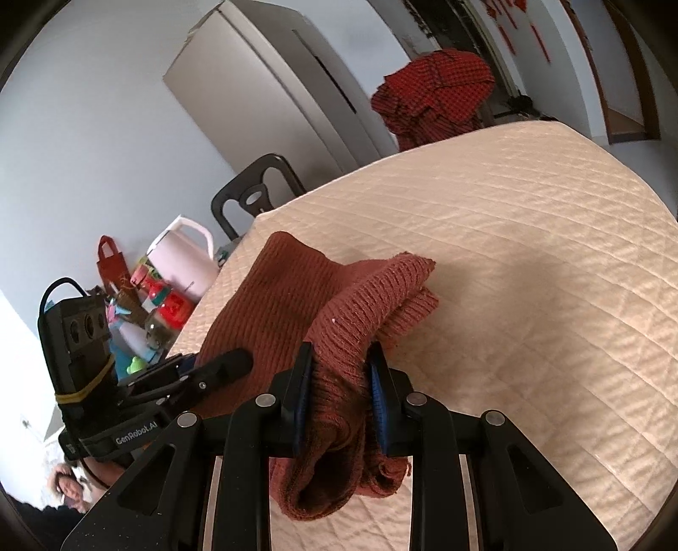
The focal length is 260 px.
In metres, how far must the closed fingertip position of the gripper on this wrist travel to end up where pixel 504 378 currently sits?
0.104

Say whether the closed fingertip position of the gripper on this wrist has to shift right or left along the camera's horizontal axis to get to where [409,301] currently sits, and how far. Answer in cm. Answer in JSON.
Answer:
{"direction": "right", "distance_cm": 3.7}

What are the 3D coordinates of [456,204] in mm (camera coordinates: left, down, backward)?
(-143, -97, -280)

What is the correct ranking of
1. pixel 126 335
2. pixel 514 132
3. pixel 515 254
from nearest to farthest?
1. pixel 515 254
2. pixel 514 132
3. pixel 126 335

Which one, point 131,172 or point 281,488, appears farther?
point 131,172

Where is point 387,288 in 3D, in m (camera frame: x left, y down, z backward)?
(-0.024, 0.001, -0.126)

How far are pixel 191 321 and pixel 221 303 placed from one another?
0.383ft

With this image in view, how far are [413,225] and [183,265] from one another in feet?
1.745

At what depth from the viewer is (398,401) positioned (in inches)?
3.06

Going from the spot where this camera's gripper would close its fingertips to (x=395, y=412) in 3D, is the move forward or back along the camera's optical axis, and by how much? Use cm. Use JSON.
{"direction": "back", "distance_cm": 5.6}

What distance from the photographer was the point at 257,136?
93.6cm

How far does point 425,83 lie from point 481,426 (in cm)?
88.5

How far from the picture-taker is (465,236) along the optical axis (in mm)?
235

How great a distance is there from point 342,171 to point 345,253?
2.682 feet

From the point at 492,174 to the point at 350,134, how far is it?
3.019ft

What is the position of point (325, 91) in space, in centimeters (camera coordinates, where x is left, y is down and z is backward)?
(5.1, -85.0, -91.8)

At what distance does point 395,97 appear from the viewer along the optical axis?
69.2cm

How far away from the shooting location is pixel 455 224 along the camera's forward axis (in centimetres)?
25.7

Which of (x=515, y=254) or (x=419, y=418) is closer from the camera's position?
(x=419, y=418)

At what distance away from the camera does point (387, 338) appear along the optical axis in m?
0.128

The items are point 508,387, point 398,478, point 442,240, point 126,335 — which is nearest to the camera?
point 398,478

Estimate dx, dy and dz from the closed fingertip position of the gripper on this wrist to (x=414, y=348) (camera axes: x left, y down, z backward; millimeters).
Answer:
(-57, 10, -57)

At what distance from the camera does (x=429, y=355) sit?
175mm

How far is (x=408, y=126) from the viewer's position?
739mm

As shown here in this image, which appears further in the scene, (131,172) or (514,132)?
(131,172)

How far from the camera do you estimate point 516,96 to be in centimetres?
180.7

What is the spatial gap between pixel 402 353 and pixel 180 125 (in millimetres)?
1268
